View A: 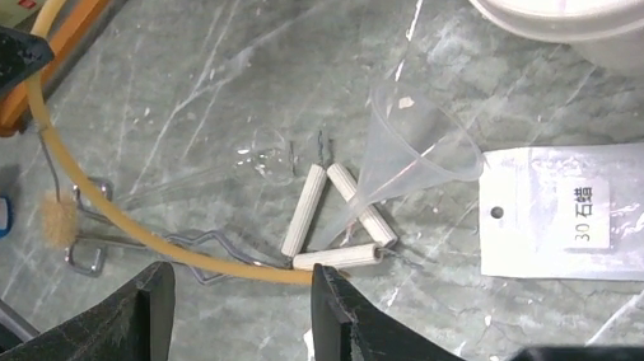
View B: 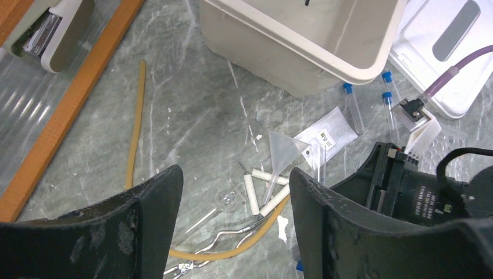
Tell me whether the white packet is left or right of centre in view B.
right

